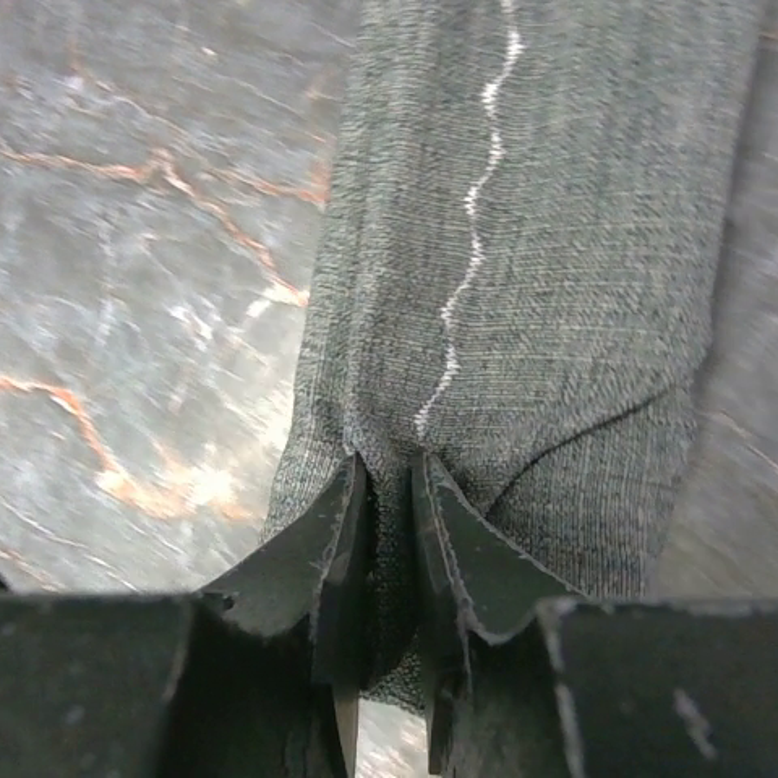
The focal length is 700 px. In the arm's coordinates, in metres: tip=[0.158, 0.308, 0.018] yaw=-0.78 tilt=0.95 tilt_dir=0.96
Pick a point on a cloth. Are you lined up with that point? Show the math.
Cloth: pixel (504, 341)
Going straight down, the gripper lands at: (404, 466)
Error right in the image ≈ 0.024 m
Error up in the image ≈ 0.027 m
Image right, in the arm's axes = (cos(yaw), sin(yaw)) = (cos(-0.78), sin(-0.78)) = (0.711, -0.703)
Image up, in the arm's axes = (-sin(yaw), cos(yaw)) = (0.703, 0.711)
Move = error right × image right + error up × image up = 0.024 × (0.711, -0.703) + 0.027 × (0.703, 0.711) = (0.036, 0.002) m
Target = tip + move = (0.158, 0.308) + (0.036, 0.002) = (0.194, 0.310) m
Distance to move = √(0.036² + 0.002²) = 0.036 m
Lined up (within 0.02 m)? 0.036 ≥ 0.02, so no
